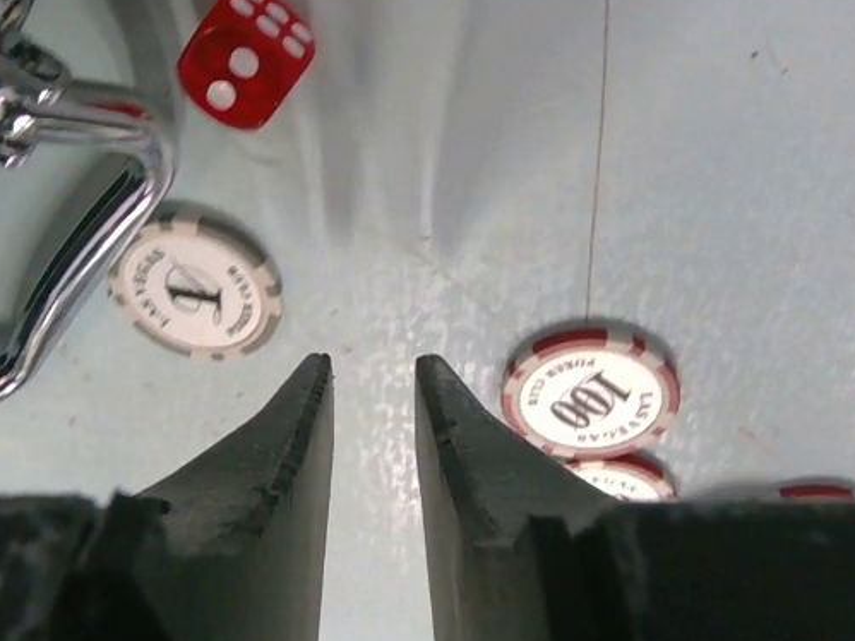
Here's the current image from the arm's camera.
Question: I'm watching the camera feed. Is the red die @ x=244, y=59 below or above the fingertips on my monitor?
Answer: Above

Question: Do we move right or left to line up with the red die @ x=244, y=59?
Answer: Left

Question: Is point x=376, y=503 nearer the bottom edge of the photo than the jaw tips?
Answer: Yes

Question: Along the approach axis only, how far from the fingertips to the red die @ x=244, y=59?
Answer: About 0.018 meters

